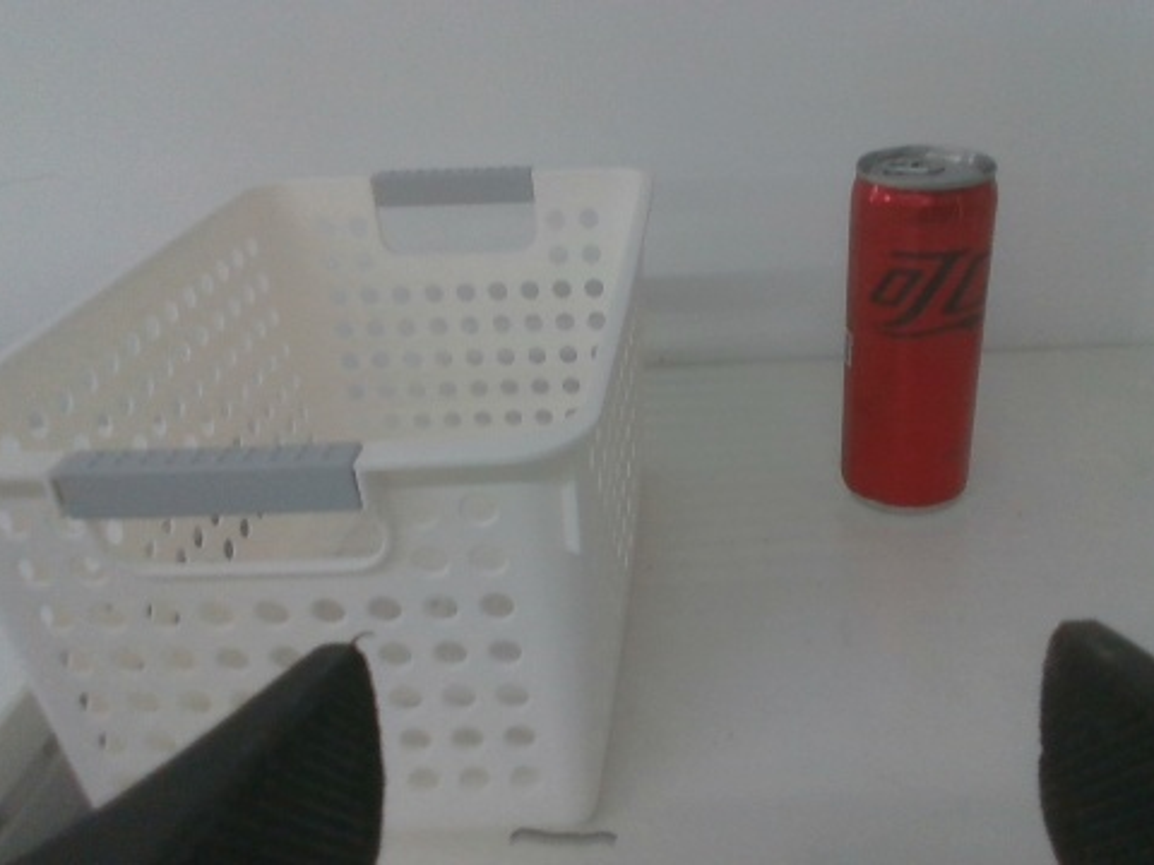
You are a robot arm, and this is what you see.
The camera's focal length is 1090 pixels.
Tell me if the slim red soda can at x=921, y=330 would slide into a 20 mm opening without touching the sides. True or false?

false

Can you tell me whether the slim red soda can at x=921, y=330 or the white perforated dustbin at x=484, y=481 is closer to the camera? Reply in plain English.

The nearer one is the white perforated dustbin.

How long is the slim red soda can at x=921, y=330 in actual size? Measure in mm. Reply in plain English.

It comes to about 151 mm.

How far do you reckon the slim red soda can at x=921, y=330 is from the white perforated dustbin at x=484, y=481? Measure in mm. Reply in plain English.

Roughly 236 mm.

